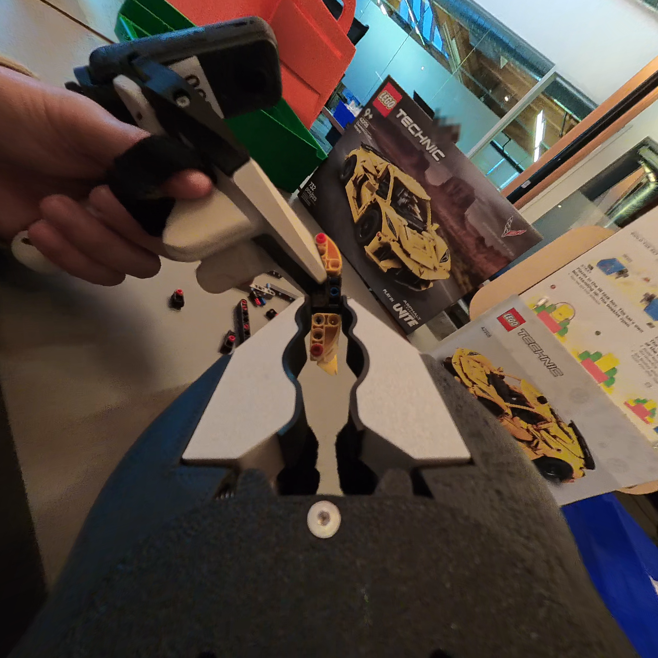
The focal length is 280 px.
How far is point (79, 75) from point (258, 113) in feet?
1.037

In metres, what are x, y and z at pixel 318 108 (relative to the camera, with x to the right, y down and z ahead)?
(-0.027, -0.577, 0.723)

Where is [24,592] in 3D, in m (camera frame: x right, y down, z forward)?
(-0.115, 0.099, 0.104)

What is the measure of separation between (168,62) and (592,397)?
1.729 ft

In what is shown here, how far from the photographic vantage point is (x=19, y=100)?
119 mm

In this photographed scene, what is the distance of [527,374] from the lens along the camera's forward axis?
0.382 meters

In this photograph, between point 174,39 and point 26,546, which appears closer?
point 26,546

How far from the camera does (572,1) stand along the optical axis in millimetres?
2687

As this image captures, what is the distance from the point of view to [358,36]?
1083mm

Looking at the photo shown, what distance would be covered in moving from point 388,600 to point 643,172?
4512 millimetres

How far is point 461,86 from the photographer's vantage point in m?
3.656

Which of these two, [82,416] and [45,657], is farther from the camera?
[82,416]

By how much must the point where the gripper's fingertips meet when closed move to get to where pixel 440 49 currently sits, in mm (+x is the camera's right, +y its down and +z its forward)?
(1550, -3870, 3681)

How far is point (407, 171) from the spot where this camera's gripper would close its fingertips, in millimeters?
451

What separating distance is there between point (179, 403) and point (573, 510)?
25.74 inches

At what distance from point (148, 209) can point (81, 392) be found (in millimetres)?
113

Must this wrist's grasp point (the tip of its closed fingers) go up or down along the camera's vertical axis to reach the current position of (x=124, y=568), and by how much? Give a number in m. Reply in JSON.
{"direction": "down", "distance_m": 0.053}

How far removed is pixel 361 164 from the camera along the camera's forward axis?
0.524m

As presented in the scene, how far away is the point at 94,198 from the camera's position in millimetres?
138

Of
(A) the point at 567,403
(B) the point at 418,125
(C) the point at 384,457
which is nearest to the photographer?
(C) the point at 384,457

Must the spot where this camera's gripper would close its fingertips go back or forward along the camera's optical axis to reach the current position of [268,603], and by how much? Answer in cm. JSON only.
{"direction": "back", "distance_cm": 11.2}

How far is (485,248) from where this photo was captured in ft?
1.506

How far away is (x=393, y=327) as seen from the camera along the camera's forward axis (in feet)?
1.742

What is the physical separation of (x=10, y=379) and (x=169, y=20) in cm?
60.0

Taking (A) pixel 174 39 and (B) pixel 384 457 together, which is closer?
(B) pixel 384 457

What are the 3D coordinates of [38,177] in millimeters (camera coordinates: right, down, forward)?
(-150, -79, 143)

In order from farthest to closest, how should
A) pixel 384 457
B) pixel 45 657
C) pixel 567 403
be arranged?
1. pixel 567 403
2. pixel 384 457
3. pixel 45 657
